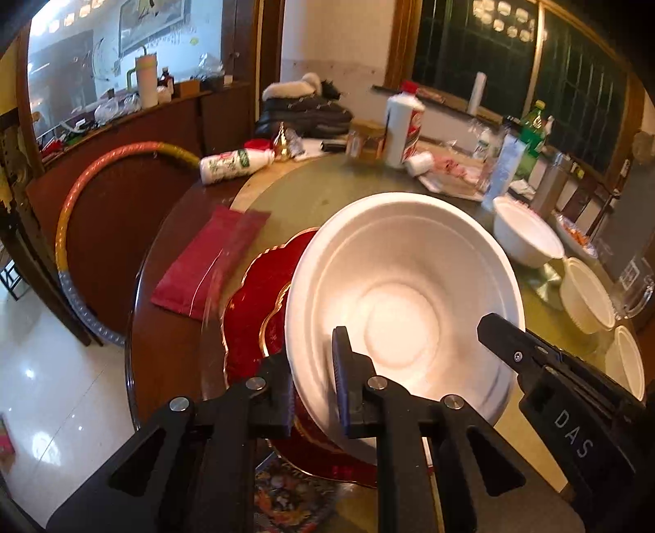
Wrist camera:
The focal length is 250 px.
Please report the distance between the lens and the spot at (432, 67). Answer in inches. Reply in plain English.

The depth is 45.6 inches.

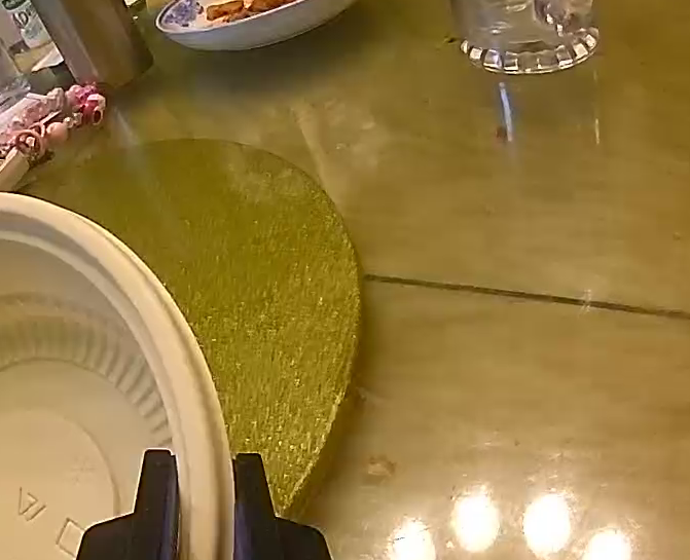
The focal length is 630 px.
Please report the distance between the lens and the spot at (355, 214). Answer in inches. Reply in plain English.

The depth is 11.8 inches.

